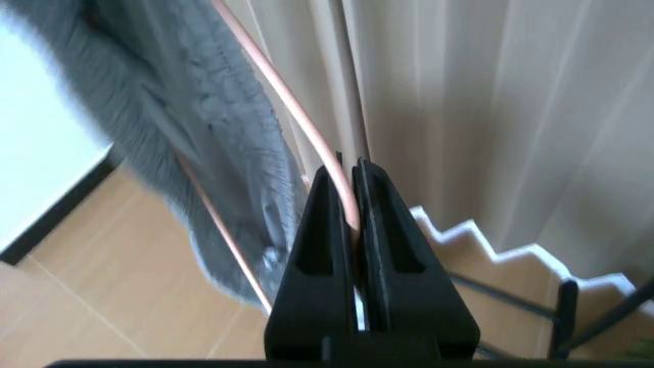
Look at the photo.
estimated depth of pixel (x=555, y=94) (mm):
539
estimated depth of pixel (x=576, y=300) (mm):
876
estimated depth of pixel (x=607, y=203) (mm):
702
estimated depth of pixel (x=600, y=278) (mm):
876
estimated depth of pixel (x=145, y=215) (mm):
1433
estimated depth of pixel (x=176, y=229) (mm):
1353
